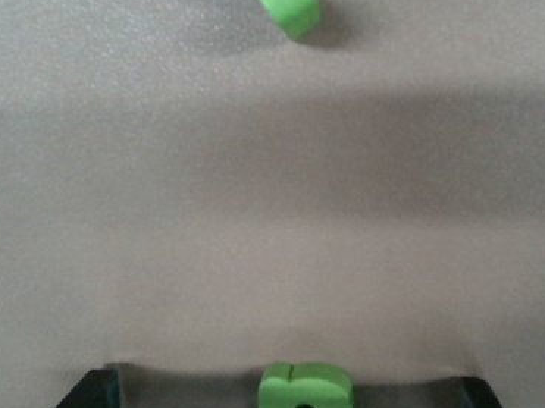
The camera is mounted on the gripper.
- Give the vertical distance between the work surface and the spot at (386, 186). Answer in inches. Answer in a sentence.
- It's 0.0 inches up.
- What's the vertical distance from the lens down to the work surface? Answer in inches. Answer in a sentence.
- It's 5.2 inches up.
